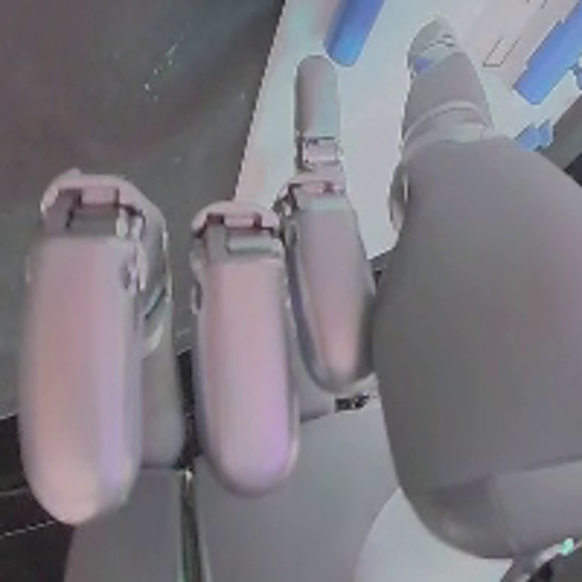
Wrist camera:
(1) distance camera pixel [152, 36]
Measure in cm. Format: JSON
Solution: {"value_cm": 11.1}
(2) Who is nearer to the camera, pixel [50, 114] or pixel [376, 80]? Format: JSON
Solution: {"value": "pixel [50, 114]"}
(3) What's the length of the vector from pixel [167, 126] to pixel [152, 36] in cm? Format: JSON
Solution: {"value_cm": 3.8}
